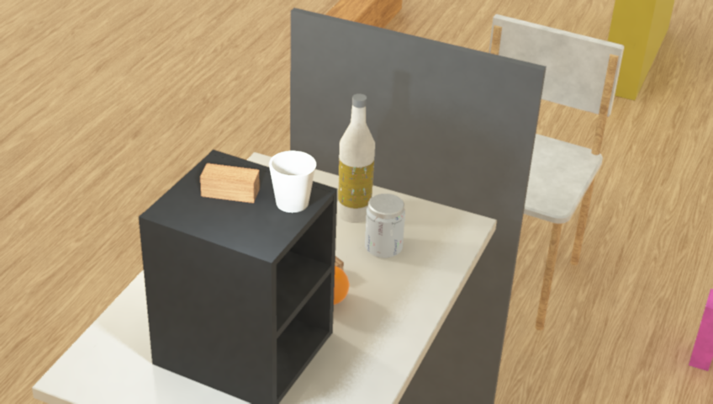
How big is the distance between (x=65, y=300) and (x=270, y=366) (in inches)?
74.17

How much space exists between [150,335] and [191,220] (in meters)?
0.285

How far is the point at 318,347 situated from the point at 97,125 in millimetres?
2634

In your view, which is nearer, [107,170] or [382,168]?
[382,168]

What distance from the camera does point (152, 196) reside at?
4168mm

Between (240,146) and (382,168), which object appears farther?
(240,146)

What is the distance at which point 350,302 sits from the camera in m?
2.294

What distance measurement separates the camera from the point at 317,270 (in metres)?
2.088

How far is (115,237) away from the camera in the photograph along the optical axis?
396.1cm

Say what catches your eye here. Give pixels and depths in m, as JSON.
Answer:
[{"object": "bottle", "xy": [356, 166], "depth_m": 2.422}, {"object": "block", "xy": [229, 183], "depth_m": 1.954}]

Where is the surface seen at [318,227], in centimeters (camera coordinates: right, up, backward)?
(-7.0, -4.7, -206.6)

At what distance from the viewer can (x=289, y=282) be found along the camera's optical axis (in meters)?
2.058

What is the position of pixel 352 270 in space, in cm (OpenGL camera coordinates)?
(-0.8, -14.4, -237.7)

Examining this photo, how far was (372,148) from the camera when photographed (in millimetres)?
2416

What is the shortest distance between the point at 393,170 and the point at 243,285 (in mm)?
1032

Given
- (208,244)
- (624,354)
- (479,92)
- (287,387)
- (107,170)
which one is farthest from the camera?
(107,170)

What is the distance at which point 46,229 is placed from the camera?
3985mm

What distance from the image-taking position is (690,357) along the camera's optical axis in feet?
11.739
